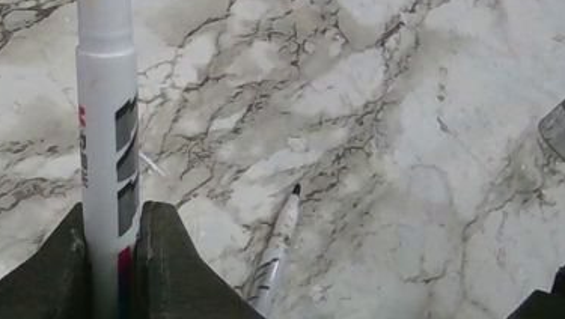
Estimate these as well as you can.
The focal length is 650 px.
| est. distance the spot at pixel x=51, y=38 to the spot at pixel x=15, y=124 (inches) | 1.7 |
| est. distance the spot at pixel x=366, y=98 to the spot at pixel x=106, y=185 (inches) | 9.9 |
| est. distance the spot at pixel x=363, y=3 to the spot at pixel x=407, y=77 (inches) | 1.9 |
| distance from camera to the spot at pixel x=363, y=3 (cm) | 37.2 |
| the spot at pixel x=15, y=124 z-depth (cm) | 23.5 |
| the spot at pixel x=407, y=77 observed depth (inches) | 14.5 |
